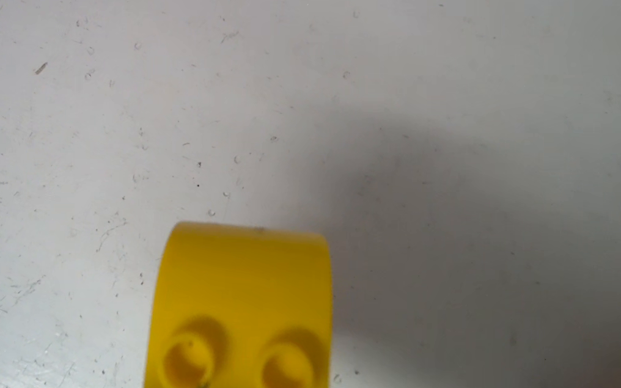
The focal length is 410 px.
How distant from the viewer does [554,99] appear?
0.776 ft

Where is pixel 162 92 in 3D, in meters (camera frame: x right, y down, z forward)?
(-0.081, -0.052, 0.212)

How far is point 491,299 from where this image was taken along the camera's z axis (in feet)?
0.709

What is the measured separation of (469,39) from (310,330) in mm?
208

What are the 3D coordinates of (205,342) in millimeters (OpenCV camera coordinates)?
(-18, 23, 68)

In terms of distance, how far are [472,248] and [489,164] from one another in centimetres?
4.1

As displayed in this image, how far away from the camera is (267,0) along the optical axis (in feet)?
0.748

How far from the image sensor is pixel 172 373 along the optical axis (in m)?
0.066

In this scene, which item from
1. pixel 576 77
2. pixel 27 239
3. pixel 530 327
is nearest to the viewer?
pixel 27 239

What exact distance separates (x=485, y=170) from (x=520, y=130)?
0.088 feet

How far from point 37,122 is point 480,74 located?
9.38 inches

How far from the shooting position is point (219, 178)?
0.209 meters

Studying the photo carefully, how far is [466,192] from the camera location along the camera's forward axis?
0.732 ft

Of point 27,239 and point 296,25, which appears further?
point 296,25

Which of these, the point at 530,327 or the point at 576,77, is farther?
the point at 576,77

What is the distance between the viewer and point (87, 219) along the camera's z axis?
0.197m

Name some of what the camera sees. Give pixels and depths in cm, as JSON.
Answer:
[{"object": "yellow brick", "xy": [235, 329], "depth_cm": 7.1}]

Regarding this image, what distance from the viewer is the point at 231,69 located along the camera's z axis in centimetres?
21.9
